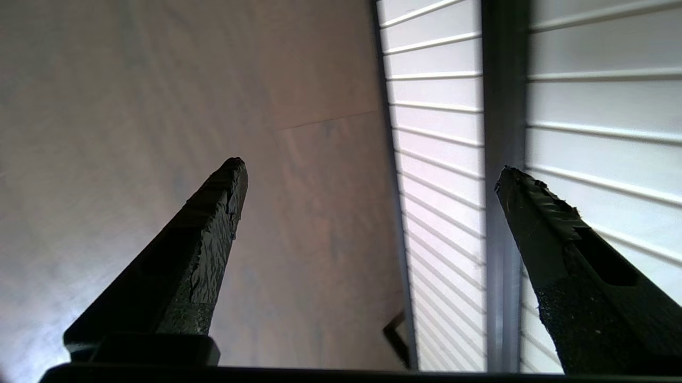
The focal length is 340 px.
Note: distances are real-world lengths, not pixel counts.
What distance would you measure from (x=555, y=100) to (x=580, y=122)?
1.4cm

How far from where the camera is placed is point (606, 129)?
0.128 m

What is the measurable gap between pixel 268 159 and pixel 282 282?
16.4 centimetres

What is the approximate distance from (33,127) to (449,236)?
38.8 centimetres

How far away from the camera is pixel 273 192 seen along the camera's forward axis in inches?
16.13

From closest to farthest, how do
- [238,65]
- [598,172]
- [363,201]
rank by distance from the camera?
[598,172]
[238,65]
[363,201]

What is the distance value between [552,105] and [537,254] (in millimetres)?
83

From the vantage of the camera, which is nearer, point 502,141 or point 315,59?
point 502,141

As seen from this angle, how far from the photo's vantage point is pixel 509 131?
163 mm

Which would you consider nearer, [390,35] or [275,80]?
[390,35]

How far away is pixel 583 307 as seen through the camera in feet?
0.246

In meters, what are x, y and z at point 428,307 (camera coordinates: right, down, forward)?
(0.083, 0.112, 0.331)

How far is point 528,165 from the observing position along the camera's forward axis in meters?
0.166

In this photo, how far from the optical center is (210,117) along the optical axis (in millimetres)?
363

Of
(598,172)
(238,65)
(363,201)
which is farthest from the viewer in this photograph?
(363,201)

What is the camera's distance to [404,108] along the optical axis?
0.281 m

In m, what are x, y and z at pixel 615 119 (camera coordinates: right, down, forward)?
(0.100, -0.027, 0.124)

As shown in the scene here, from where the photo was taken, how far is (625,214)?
129 mm

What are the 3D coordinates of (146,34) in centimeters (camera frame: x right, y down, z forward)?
(-18.9, -15.2, 32.3)

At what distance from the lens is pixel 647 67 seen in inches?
4.37

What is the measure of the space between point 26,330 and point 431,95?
471 mm

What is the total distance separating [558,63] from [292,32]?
295 mm

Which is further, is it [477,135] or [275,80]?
[275,80]
